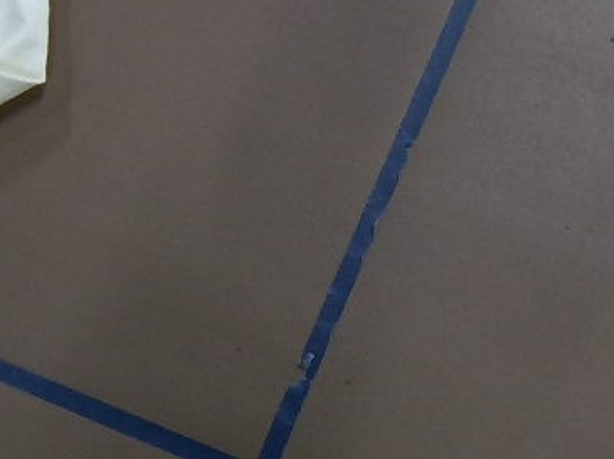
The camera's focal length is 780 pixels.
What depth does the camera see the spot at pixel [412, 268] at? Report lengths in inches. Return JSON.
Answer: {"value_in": 14.7}
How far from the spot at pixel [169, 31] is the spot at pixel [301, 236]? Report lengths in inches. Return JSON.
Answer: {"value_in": 4.9}
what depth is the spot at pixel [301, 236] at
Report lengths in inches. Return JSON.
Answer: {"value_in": 14.9}
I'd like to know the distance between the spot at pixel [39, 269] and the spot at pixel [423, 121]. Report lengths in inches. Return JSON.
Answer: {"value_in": 7.9}
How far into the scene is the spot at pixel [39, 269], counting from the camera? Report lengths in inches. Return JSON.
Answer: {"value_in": 15.2}
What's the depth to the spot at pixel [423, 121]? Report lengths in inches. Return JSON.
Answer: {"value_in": 15.1}
